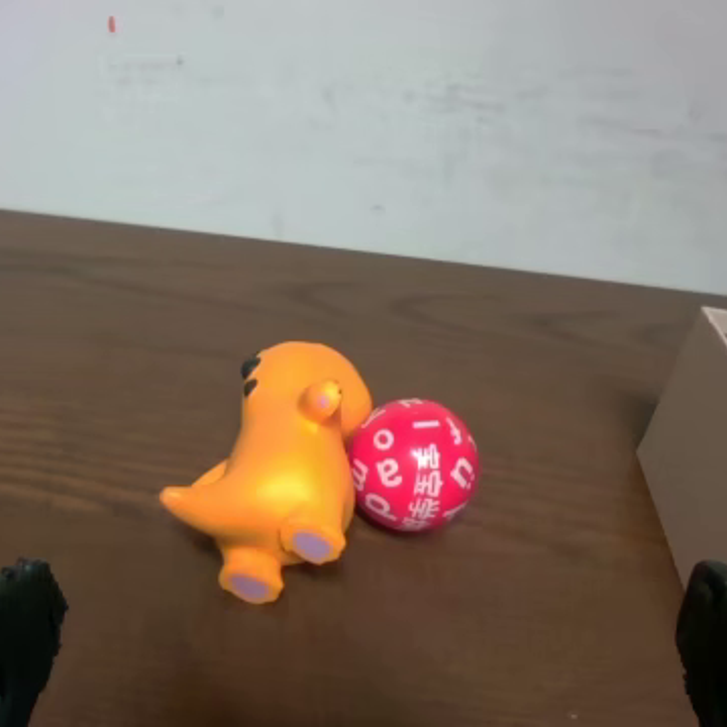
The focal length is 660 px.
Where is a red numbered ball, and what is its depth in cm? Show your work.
Position in the image: (414, 453)
Endpoints: (412, 400), (412, 530)
Size in pixels = 530 − 400 = 130 px
Actual size ≈ 5.9 cm
Distance = focal length × actual size ÷ size in pixels = 660 × 5.9 ÷ 130 = 30.0 cm
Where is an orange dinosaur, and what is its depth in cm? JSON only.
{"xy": [269, 503], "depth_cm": 25.4}
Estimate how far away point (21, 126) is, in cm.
55.9
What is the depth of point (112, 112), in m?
0.55
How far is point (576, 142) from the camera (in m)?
0.56
